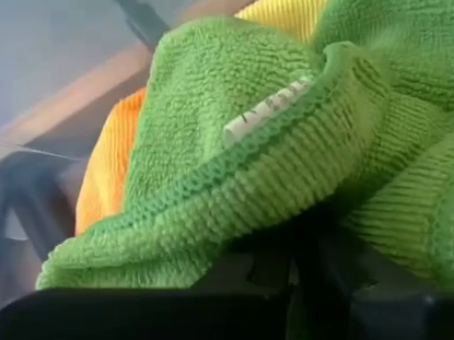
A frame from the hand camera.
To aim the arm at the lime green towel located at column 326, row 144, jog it 4 mm to the right and 31 mm up.
